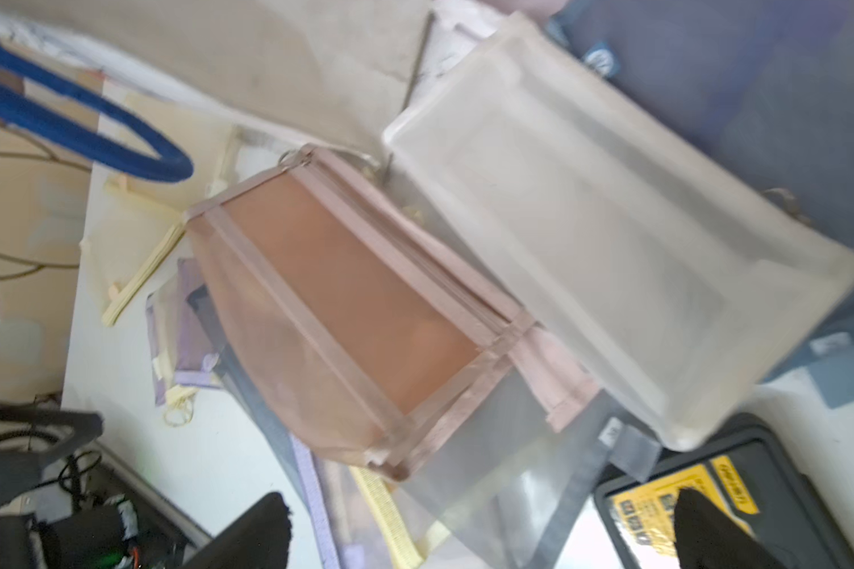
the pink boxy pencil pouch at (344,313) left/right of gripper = left
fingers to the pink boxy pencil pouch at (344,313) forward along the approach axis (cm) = 13.1
